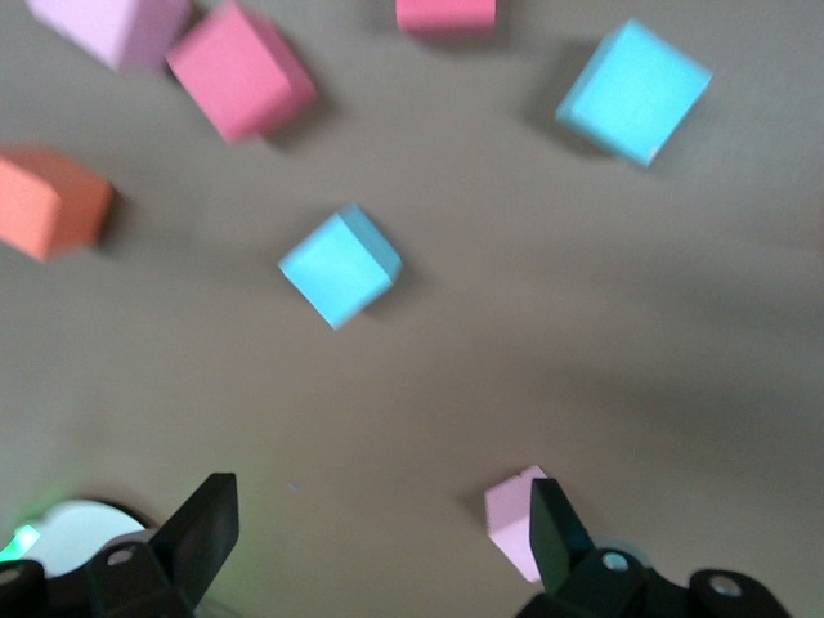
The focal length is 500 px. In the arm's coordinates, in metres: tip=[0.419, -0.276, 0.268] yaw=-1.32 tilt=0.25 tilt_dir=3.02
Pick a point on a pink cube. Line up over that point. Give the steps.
Pink cube: at (236, 65)
Going straight down, the gripper lands at: (433, 285)
Error right in the image ~ -0.121 m
Error up in the image ~ 0.164 m
Image right, in the arm's axes = (cos(yaw), sin(yaw)) = (cos(-1.32), sin(-1.32)) = (0.248, -0.969)
Image up, in the arm's axes = (-sin(yaw), cos(yaw)) = (0.969, 0.248)
Move = error right * image right + error up * image up = -0.121 * (0.248, -0.969) + 0.164 * (0.969, 0.248) = (0.129, 0.158) m
Goal = tip + move = (0.419, -0.276) + (0.129, 0.158) = (0.548, -0.118) m
Length of the move = sqrt(0.129**2 + 0.158**2) = 0.204 m
Lined up before moving (within 0.02 m)? 0.204 >= 0.02, so no
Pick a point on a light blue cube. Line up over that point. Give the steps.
Light blue cube: at (636, 89)
Going straight down, the gripper lands at: (433, 285)
Error right in the image ~ 0.132 m
Error up in the image ~ 0.144 m
Image right, in the arm's axes = (cos(yaw), sin(yaw)) = (cos(-1.32), sin(-1.32)) = (0.248, -0.969)
Image up, in the arm's axes = (-sin(yaw), cos(yaw)) = (0.969, 0.248)
Move = error right * image right + error up * image up = 0.132 * (0.248, -0.969) + 0.144 * (0.969, 0.248) = (0.172, -0.092) m
Goal = tip + move = (0.419, -0.276) + (0.172, -0.092) = (0.591, -0.368) m
Length of the move = sqrt(0.172**2 + (-0.092)**2) = 0.195 m
Lined up before moving (within 0.02 m)? 0.195 >= 0.02, so no
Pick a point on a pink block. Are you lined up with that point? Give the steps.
Pink block: at (126, 32)
Going straight down, the gripper lands at: (433, 285)
Error right in the image ~ -0.194 m
Error up in the image ~ 0.187 m
Image right, in the arm's axes = (cos(yaw), sin(yaw)) = (cos(-1.32), sin(-1.32)) = (0.248, -0.969)
Image up, in the arm's axes = (-sin(yaw), cos(yaw)) = (0.969, 0.248)
Move = error right * image right + error up * image up = -0.194 * (0.248, -0.969) + 0.187 * (0.969, 0.248) = (0.133, 0.234) m
Goal = tip + move = (0.419, -0.276) + (0.133, 0.234) = (0.552, -0.042) m
Length of the move = sqrt(0.133**2 + 0.234**2) = 0.269 m
Lined up (within 0.02 m)? 0.269 >= 0.02, so no
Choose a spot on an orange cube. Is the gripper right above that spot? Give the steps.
Orange cube: at (56, 202)
Going straight down, the gripper lands at: (433, 285)
Error right in the image ~ -0.276 m
Error up in the image ~ 0.078 m
Image right, in the arm's axes = (cos(yaw), sin(yaw)) = (cos(-1.32), sin(-1.32)) = (0.248, -0.969)
Image up, in the arm's axes = (-sin(yaw), cos(yaw)) = (0.969, 0.248)
Move = error right * image right + error up * image up = -0.276 * (0.248, -0.969) + 0.078 * (0.969, 0.248) = (0.007, 0.287) m
Goal = tip + move = (0.419, -0.276) + (0.007, 0.287) = (0.426, 0.011) m
Length of the move = sqrt(0.007**2 + 0.287**2) = 0.287 m
Lined up (within 0.02 m)? 0.287 >= 0.02, so no
